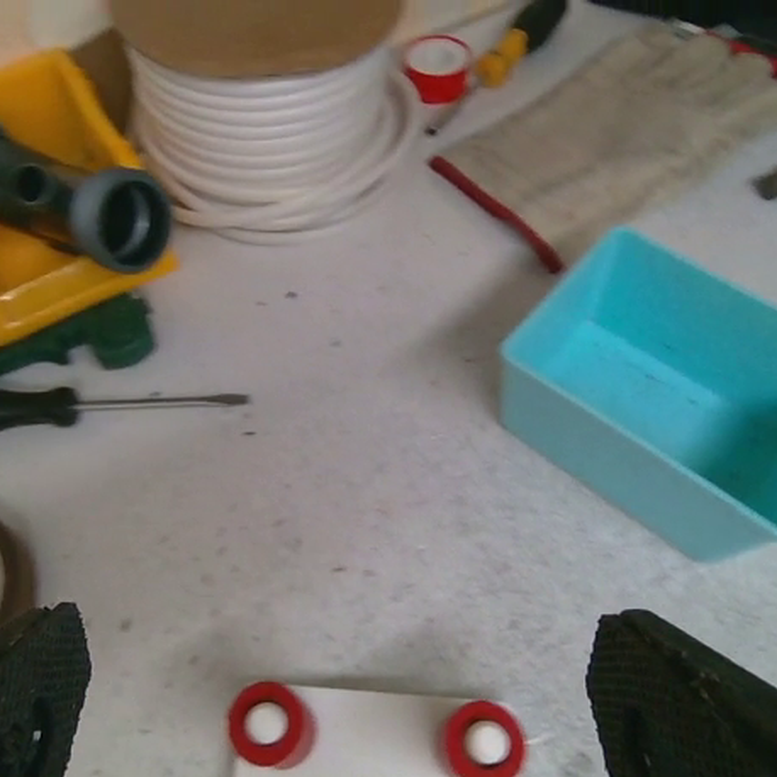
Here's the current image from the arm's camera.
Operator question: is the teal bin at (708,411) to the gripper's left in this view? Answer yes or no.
No.

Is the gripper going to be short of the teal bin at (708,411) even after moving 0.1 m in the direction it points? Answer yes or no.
Yes.

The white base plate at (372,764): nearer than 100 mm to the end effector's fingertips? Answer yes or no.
No.

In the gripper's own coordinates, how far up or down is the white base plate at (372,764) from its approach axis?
Down by 0.190 m.

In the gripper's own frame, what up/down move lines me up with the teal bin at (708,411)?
Down by 0.085 m.

